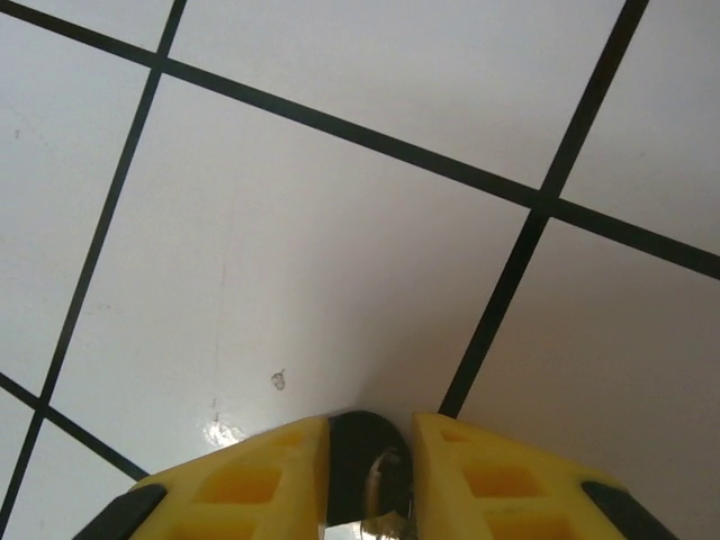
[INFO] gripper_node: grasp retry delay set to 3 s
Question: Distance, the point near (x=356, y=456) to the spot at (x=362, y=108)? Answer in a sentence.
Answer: The distance is about 7.4 cm.

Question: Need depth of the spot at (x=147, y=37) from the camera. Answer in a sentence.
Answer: The spot at (x=147, y=37) sits about 11.4 cm away.

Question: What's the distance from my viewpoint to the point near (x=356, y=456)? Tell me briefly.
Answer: Close to 9.2 cm.

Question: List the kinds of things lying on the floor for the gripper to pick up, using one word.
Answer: None

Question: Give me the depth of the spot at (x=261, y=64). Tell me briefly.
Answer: Roughly 10.4 cm from the viewpoint.

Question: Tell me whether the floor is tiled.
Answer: Yes, it's tiled.

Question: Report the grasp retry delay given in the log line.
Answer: The grasp retry delay is 3 s.

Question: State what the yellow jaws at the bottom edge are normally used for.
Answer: Gripping and holding objects

